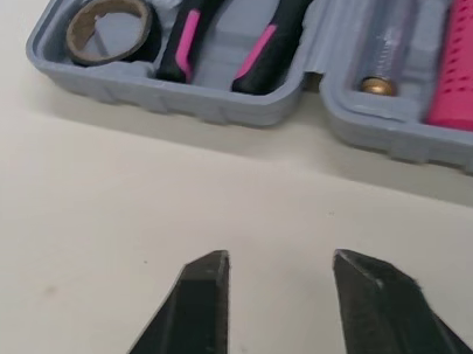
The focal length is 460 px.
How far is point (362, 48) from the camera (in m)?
0.16
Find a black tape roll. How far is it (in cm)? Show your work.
Location: (110, 2)
Opposite edges: (67, 32), (159, 24)
Apparent size = √((159 - 67)² + (32 - 24)²) = 92 px
Real size ≈ 4.0 cm
Distance from the camera = focal length · real size / apparent size = 460 · 4.0 / 92 = 20.0 cm
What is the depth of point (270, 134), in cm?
17.0
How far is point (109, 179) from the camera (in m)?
0.17
